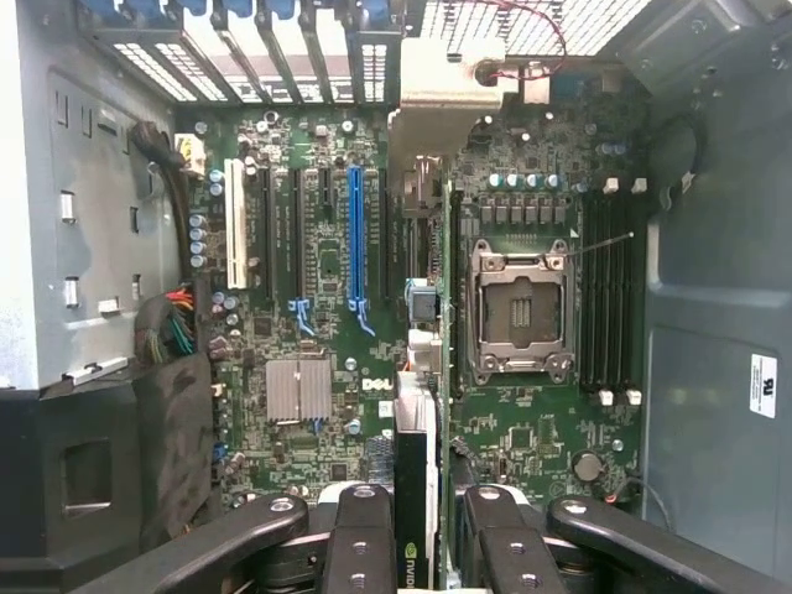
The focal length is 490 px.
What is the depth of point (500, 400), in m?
0.35
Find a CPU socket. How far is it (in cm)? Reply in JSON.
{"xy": [521, 293], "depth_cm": 34.4}
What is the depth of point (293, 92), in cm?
30.9
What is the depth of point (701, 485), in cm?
29.0
